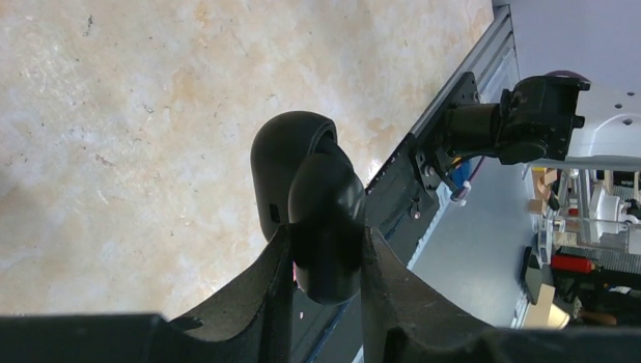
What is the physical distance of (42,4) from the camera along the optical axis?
213mm

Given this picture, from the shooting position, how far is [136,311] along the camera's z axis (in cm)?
26.1

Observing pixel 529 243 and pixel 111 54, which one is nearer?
pixel 111 54

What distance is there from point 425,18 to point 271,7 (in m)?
0.254

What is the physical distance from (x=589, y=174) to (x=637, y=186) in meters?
0.126

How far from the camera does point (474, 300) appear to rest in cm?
67.8

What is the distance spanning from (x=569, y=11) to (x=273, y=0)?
0.576m

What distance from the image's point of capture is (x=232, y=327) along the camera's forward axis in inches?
2.88

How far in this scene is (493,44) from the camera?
68.5 cm

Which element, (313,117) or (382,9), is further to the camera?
(382,9)

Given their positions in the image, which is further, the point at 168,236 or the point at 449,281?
the point at 449,281

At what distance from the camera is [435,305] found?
0.087 m

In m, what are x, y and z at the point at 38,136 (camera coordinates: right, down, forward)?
(-0.135, -0.022, 0.215)

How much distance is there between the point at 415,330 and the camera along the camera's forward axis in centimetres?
7.3

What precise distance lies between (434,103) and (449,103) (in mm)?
32

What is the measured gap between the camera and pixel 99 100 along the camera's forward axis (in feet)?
0.775

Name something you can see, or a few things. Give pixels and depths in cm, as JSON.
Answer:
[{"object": "black roundish charging case", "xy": [298, 175], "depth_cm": 13.3}]

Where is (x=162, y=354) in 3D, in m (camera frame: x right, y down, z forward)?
(-0.013, 0.014, 0.036)
